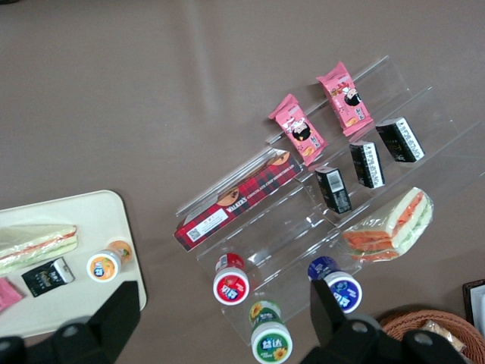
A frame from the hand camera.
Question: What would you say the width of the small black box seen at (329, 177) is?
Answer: approximately 0.039 m

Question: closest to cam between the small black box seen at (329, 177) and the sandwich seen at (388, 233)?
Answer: the sandwich

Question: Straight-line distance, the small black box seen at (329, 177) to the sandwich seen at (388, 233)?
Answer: approximately 0.129 m

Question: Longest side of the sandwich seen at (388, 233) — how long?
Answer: approximately 0.144 m

